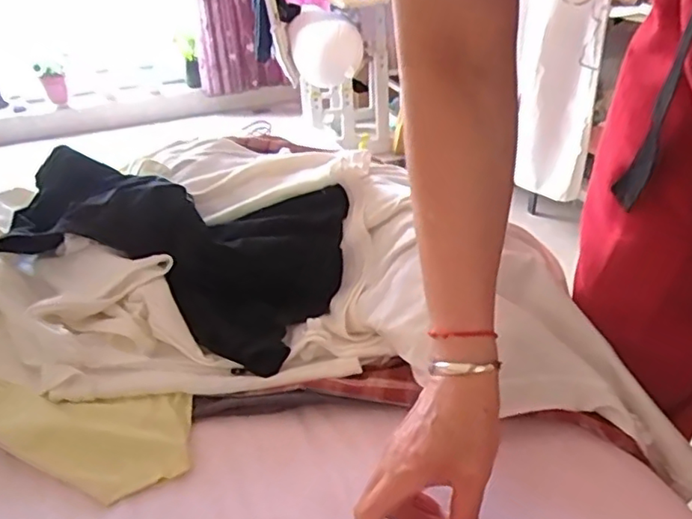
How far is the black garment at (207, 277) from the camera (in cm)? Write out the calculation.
Edge pixels: (46, 158), (332, 298)
Actual span ~ 35.3 cm
Span in the image = sqrt((332 - 46)**2 + (298 - 158)**2) = 318 px
Focal length ~ 590 px
Distance from the camera = focal length * actual span / span in the image = 590 * 35.3 / 318 = 65.5 cm
